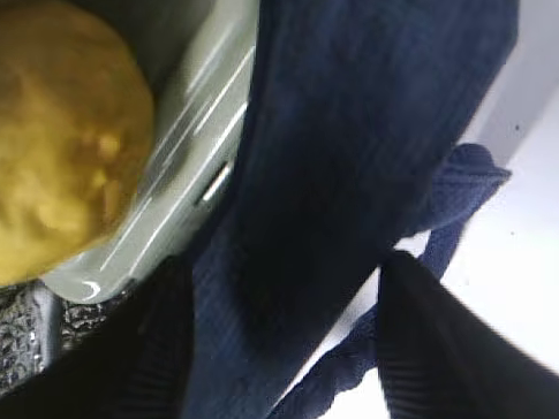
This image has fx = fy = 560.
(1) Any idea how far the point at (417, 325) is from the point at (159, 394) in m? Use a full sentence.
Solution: The point at (417, 325) and the point at (159, 394) are 0.044 m apart.
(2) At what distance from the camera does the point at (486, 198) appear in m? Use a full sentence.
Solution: The camera is separated from the point at (486, 198) by 0.204 m.
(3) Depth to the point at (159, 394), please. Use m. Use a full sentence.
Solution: From the lens, the point at (159, 394) is about 0.096 m away.
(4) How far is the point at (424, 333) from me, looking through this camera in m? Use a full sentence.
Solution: From the viewpoint of this photo, the point at (424, 333) is 0.088 m away.
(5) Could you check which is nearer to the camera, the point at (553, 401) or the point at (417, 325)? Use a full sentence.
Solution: Between the point at (553, 401) and the point at (417, 325), the one closer to the camera is the point at (553, 401).
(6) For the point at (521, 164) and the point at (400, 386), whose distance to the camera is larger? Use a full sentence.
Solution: Comparing the point at (521, 164) with the point at (400, 386), the object at greater depth is the point at (521, 164).
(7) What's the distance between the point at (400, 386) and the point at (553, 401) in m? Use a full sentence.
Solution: The straight-line distance between the point at (400, 386) and the point at (553, 401) is 0.037 m.
